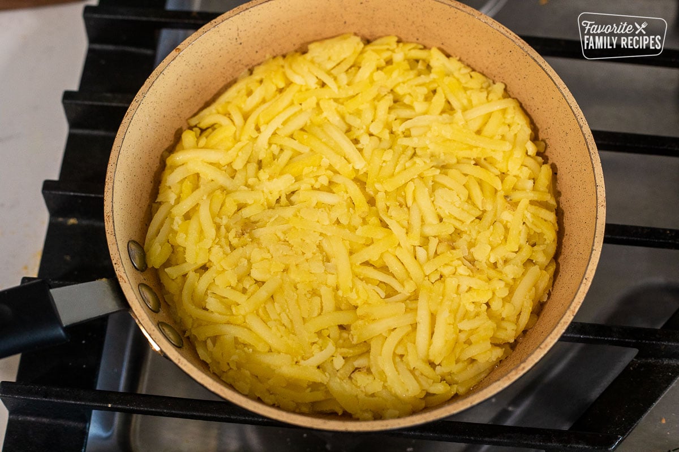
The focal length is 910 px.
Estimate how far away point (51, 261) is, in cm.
41.7
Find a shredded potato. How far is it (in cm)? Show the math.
Pixel: (355, 228)
Endpoints: (158, 272), (552, 184)
Size in pixels = sqrt((552 - 158)**2 + (272 - 184)**2) = 404 px
Real size ~ 17.0 cm
Distance from the camera = focal length * real size / size in pixels = 910 * 17.0 / 404 = 38.3 cm
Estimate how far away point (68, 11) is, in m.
0.504
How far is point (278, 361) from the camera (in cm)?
36.6
